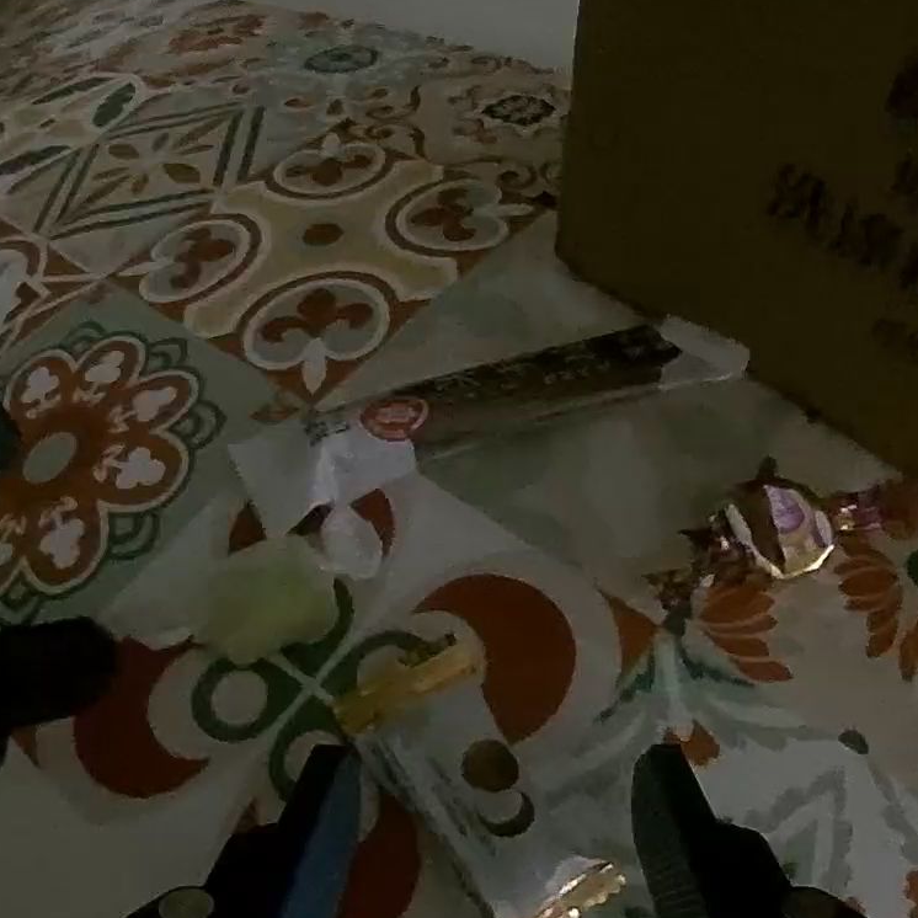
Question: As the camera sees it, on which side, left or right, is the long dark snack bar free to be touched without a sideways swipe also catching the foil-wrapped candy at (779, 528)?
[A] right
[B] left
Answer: [B] left

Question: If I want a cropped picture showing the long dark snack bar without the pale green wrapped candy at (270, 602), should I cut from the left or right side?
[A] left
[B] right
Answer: [A] left

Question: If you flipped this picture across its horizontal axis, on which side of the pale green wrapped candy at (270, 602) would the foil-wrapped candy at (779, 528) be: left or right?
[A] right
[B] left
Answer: [A] right

